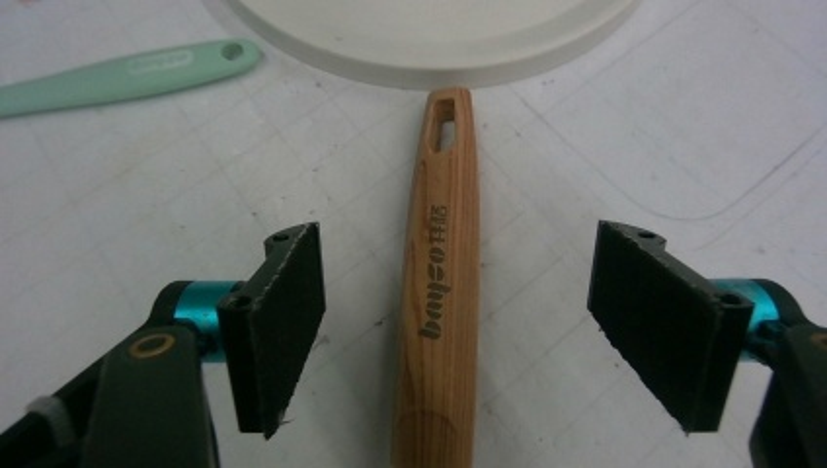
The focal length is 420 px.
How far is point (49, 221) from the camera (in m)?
0.14
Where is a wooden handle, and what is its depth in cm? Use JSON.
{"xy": [439, 287], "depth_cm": 11.7}
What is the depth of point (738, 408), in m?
0.13
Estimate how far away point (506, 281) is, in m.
0.14
